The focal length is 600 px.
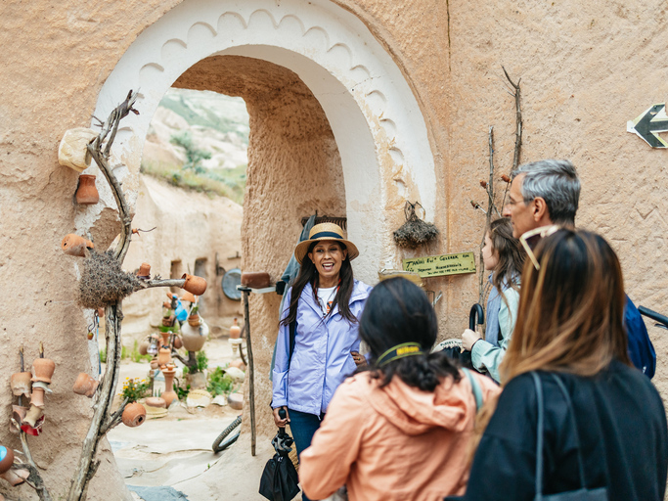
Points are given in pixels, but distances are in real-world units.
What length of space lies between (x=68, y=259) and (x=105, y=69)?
2.83 feet

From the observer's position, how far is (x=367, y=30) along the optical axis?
3513 millimetres

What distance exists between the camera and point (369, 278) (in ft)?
12.1

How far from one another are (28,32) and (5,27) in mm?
88

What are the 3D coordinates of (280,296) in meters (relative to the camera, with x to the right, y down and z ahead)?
(-0.41, 0.36, 4.57)

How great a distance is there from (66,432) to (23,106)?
144 cm

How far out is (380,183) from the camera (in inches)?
143

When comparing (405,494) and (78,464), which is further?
(78,464)

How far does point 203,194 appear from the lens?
15.8m

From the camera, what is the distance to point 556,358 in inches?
49.3

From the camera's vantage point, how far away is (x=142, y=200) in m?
12.5

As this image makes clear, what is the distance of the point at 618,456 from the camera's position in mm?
1251

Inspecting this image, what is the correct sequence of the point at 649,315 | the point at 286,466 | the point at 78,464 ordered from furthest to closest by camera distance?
the point at 286,466, the point at 78,464, the point at 649,315

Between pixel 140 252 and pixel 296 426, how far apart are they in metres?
10.3

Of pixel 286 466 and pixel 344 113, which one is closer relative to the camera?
pixel 286 466

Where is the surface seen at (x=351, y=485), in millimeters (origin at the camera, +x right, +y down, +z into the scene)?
(43, 573, 1458)

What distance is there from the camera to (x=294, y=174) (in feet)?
15.6

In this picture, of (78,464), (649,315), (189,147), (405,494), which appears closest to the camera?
(405,494)

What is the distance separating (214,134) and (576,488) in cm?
2745

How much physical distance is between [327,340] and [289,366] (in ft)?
0.89

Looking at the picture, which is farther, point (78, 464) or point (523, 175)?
point (78, 464)

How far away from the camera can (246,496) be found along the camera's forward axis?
4.13 metres

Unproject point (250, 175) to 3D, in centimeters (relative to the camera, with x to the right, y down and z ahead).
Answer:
(-70, -63, 502)
